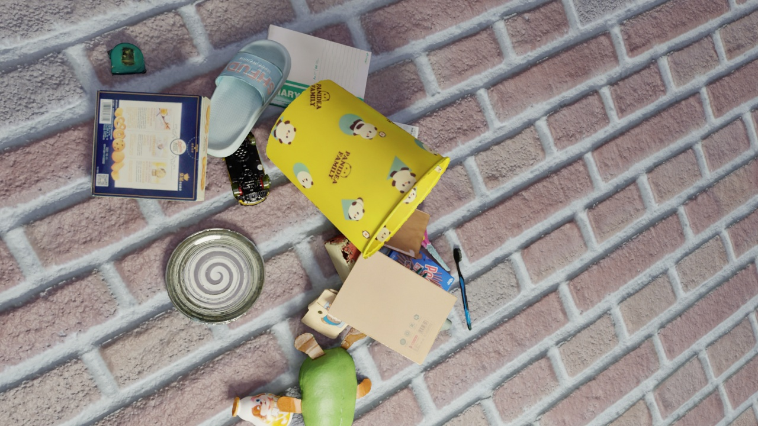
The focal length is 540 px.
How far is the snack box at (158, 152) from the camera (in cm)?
92.4
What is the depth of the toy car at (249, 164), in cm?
100.6
